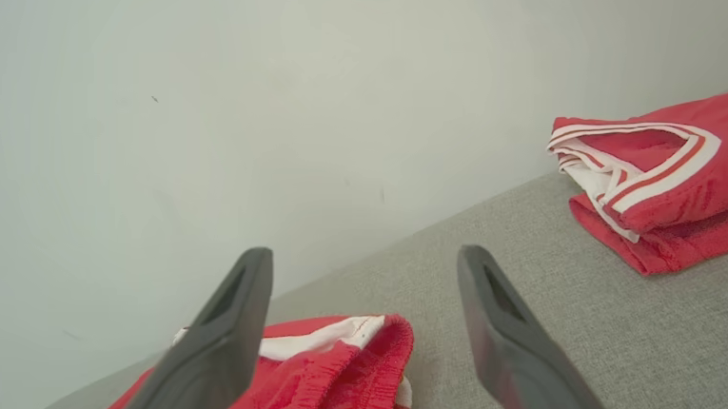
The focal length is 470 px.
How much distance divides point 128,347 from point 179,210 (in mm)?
266

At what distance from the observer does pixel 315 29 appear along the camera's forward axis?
1.652 ft

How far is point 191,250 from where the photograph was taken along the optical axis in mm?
636

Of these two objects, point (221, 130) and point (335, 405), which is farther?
point (221, 130)

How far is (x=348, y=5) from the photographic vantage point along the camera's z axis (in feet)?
1.608

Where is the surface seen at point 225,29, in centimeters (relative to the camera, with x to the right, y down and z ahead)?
(-15.0, -19.1, 51.6)

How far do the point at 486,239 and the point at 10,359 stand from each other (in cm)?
82.0

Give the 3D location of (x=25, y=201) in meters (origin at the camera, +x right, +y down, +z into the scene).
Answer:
(-0.455, -0.004, 0.638)

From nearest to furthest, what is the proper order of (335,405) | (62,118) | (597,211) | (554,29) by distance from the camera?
(335,405) → (597,211) → (554,29) → (62,118)

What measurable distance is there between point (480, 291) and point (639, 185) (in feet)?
0.589

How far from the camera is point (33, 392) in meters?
0.791

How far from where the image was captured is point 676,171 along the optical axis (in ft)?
0.740

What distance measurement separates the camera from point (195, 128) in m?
0.565

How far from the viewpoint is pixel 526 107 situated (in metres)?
0.510

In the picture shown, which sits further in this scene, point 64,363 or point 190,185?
point 64,363

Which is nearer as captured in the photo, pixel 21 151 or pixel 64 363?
pixel 21 151

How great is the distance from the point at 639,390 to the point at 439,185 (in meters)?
0.384

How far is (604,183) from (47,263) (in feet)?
2.378

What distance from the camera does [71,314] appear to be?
0.708m

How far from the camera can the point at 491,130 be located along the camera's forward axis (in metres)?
0.525

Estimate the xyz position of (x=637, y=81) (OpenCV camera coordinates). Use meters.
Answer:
(0.291, -0.131, 0.486)

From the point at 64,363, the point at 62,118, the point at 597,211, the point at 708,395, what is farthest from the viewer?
the point at 64,363

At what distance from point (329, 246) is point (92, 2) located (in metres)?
0.388
